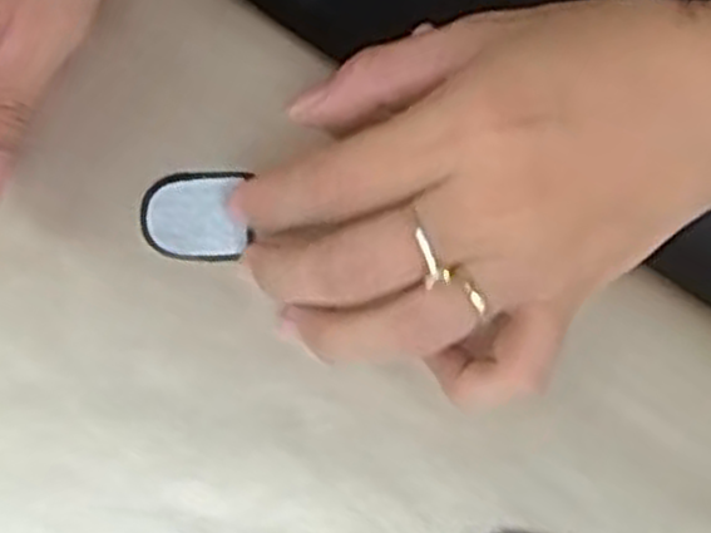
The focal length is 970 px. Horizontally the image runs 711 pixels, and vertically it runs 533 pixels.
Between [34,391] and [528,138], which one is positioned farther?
[34,391]

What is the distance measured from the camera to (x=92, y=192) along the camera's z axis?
11.44 inches

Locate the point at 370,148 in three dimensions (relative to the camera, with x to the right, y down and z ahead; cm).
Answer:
(0.3, -3.0, 24.6)

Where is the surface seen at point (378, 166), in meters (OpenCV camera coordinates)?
(0.005, -0.025, 0.247)

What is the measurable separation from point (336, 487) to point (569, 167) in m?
0.11

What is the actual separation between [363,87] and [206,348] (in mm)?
88

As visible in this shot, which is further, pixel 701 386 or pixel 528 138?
pixel 701 386

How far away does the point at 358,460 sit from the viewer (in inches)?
11.10

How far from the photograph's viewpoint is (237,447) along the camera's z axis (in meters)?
0.28

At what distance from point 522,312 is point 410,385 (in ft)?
0.13

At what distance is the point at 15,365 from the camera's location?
273 millimetres

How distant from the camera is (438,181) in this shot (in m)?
0.25

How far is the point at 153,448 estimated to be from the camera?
27.7 centimetres

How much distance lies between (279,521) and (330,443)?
0.03 metres

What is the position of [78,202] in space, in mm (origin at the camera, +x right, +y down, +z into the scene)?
(-85, -20, 289)

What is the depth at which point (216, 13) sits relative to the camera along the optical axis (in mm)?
306

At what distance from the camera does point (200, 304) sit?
286 millimetres

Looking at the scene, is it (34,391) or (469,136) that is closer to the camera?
(469,136)

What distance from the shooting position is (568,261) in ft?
0.86

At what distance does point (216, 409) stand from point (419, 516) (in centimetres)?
6.4
